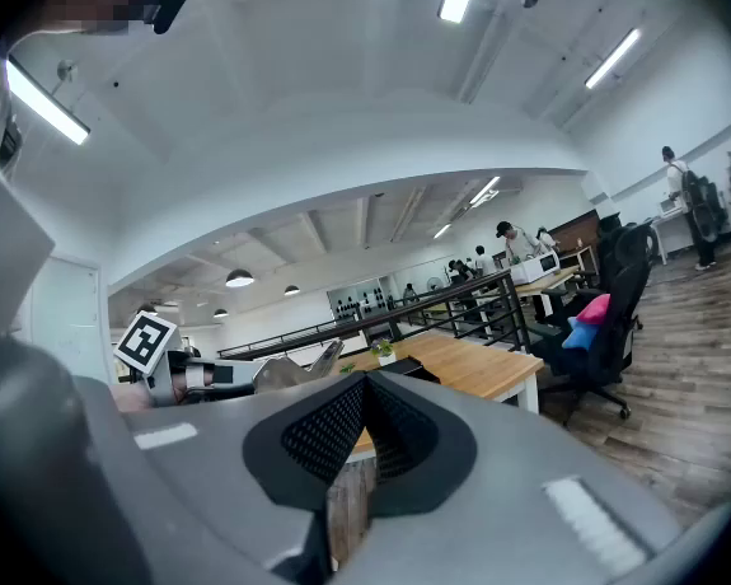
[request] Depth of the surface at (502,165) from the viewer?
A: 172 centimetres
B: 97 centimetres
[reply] A
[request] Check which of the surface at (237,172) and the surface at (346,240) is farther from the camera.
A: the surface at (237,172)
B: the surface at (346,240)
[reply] B
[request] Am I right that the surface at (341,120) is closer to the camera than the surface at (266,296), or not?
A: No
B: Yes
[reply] B
